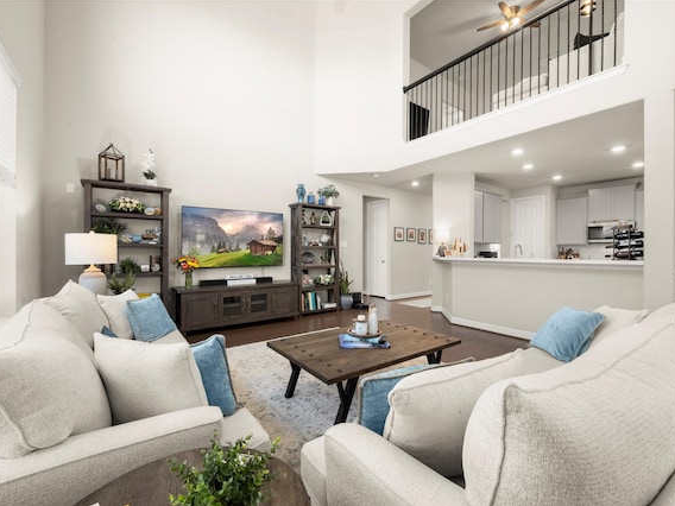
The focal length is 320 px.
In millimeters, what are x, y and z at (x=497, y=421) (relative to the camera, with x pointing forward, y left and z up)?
(519, -259, -273)

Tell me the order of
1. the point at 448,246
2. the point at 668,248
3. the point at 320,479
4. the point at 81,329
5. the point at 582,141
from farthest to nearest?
the point at 448,246, the point at 582,141, the point at 668,248, the point at 81,329, the point at 320,479

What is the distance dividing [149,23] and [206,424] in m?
5.67

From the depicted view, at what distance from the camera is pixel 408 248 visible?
25.4 ft

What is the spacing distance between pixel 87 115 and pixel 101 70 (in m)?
0.66

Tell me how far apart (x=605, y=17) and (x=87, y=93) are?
8.57 m

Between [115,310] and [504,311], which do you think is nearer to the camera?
[115,310]

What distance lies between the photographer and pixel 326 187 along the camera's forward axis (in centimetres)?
624

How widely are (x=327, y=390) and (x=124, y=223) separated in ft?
11.8

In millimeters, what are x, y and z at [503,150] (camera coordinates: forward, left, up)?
(4428, -2296, 1419)

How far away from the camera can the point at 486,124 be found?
4.12m

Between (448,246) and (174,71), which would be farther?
(448,246)

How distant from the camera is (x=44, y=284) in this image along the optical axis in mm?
3839

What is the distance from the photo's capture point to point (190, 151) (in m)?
4.91

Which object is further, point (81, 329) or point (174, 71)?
point (174, 71)

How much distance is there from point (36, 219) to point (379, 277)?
19.9ft

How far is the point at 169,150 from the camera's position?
475 cm

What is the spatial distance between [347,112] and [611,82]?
12.8 feet

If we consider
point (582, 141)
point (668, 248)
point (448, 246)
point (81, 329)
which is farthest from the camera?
point (448, 246)

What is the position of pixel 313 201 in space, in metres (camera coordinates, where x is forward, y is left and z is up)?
(5.91, 0.44, 0.95)

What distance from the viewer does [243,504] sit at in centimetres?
64

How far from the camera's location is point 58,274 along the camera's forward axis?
3.92 m

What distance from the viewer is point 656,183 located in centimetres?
281
